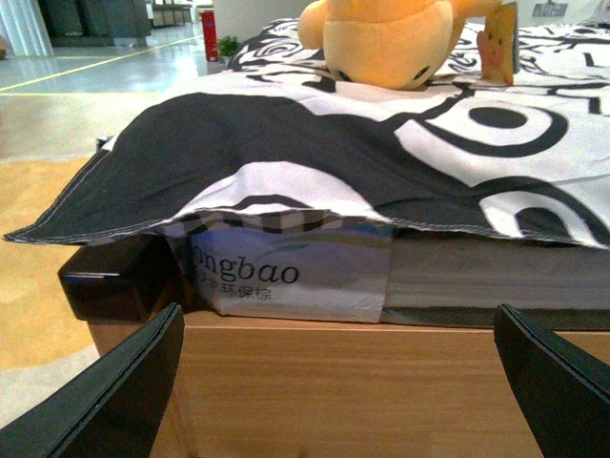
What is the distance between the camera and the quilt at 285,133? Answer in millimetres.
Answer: Approximately 209 mm.
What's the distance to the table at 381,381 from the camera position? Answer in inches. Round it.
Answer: 10 in or so.
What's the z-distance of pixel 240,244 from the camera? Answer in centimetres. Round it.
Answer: Somewhere near 21 cm.
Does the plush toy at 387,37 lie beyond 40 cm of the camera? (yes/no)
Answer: No
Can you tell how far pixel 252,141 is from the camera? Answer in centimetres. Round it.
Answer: The camera is 20 cm from pixel 252,141.
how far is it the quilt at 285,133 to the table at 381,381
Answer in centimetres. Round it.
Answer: Close to 18 cm.
